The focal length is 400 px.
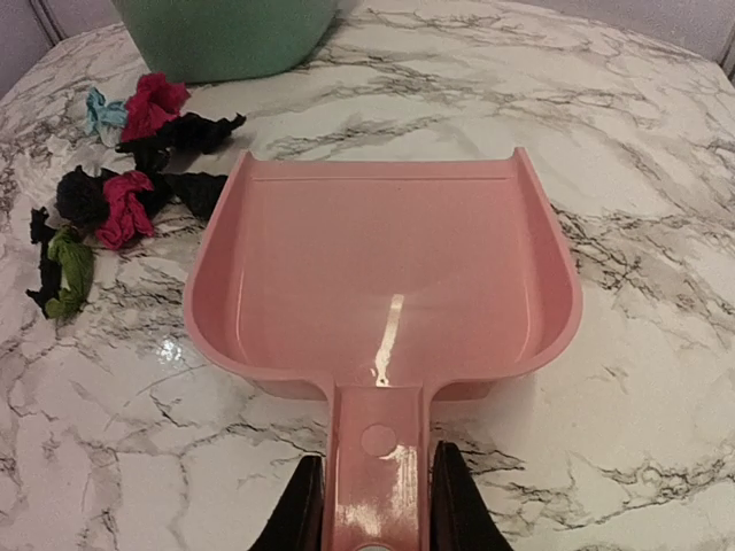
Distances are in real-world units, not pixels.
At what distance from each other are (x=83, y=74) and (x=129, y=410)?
1.600 ft

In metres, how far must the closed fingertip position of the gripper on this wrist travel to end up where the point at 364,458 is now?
0.007

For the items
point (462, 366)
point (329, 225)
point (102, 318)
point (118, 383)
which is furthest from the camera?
point (102, 318)

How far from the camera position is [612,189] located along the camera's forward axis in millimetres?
222

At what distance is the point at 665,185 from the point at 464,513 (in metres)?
0.275

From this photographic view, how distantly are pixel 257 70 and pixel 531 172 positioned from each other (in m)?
0.256

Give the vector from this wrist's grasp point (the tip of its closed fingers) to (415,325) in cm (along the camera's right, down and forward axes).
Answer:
(2.0, -3.3, 4.9)

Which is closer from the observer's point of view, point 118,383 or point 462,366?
point 462,366

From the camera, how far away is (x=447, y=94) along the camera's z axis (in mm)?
280

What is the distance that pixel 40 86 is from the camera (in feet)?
1.397

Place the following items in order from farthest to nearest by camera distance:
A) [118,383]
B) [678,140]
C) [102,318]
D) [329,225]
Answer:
[678,140]
[102,318]
[118,383]
[329,225]

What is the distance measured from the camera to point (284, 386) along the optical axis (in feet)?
0.361

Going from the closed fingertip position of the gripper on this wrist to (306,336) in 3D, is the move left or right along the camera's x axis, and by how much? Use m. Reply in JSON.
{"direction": "left", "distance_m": 0.020}

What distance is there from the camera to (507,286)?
0.479 feet

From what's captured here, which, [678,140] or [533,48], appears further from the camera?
[533,48]

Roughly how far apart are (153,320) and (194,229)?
0.210ft

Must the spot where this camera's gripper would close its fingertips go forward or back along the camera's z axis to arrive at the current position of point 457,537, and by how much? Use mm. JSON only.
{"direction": "back", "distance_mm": 30}

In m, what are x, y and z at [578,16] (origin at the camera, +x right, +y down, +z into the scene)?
(0.269, -0.313, 0.362)

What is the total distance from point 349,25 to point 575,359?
0.371 metres

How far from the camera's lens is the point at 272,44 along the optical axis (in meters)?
0.286

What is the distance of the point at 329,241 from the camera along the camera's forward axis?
15.7cm

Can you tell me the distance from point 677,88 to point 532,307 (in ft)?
1.177

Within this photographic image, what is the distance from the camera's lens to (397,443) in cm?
9.2

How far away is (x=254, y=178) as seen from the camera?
0.569 ft

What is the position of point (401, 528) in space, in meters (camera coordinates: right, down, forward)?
(0.010, 0.061, 0.080)

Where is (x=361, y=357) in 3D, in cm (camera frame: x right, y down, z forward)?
(0.1, 3.0, 13.9)

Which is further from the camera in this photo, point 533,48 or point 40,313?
point 533,48
